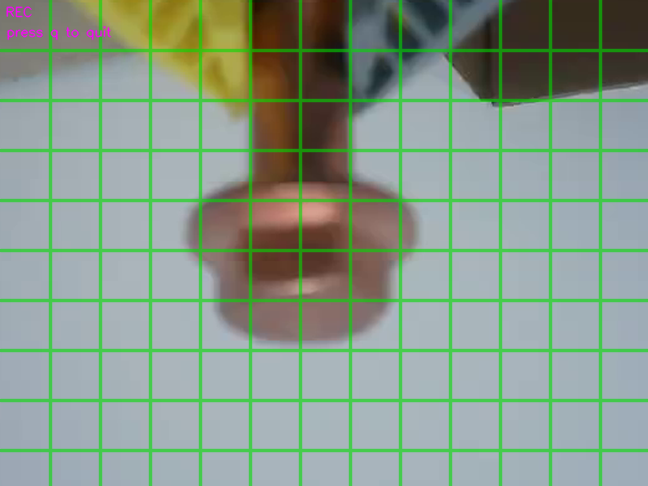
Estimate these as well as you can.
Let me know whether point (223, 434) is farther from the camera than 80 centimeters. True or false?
false
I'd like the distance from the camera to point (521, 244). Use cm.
Depth: 39.2 centimeters.
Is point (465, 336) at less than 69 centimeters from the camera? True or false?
true
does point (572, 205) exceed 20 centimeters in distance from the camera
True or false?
true
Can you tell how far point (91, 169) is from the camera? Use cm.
Around 39.7 centimeters.
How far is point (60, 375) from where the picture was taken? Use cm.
Looks like 40.9 centimeters.
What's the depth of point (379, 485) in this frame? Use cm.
Its depth is about 40.0 centimeters.
